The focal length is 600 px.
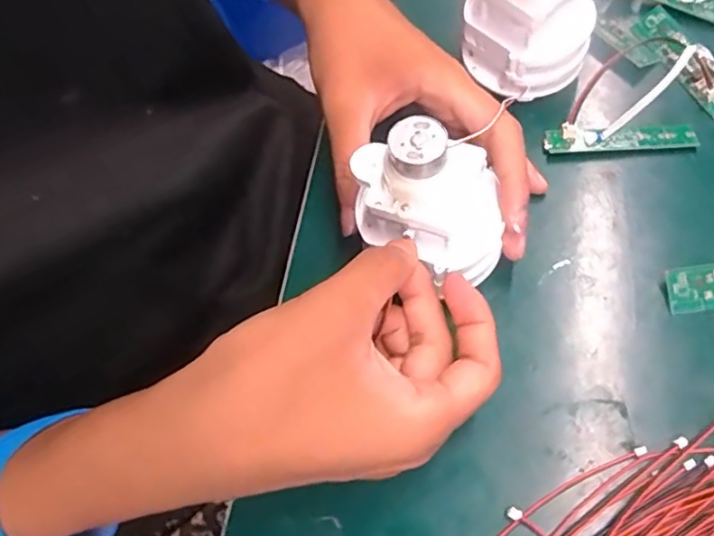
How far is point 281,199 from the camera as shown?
354mm

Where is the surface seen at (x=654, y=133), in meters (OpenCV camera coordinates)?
(0.168, -0.077, 0.320)

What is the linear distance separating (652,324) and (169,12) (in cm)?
27.8

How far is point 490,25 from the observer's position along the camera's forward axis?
321mm

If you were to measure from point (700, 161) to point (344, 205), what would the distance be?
0.198m

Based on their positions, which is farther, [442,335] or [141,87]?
[141,87]

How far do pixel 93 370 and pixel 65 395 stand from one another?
1.6cm

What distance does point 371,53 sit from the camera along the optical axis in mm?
293

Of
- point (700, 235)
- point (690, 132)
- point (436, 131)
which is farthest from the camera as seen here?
point (690, 132)

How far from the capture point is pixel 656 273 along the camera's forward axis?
281 mm

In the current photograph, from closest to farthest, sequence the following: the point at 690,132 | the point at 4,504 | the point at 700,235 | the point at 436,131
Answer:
1. the point at 4,504
2. the point at 436,131
3. the point at 700,235
4. the point at 690,132

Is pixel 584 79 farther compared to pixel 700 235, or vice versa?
pixel 584 79

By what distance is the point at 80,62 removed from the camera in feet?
0.892

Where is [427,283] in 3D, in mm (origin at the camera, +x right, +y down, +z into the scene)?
(31, 7, 258)

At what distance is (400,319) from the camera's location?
0.858 feet

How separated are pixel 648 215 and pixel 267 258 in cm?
20.9

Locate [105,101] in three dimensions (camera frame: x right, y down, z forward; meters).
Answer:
(-0.110, -0.074, 0.287)

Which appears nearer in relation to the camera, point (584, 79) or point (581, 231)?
point (581, 231)

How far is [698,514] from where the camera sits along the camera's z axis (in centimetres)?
23.0

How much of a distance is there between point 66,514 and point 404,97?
213mm

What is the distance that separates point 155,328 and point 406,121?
0.158 metres

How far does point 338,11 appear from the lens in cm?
30.4

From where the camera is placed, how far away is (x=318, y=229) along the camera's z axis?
0.335m
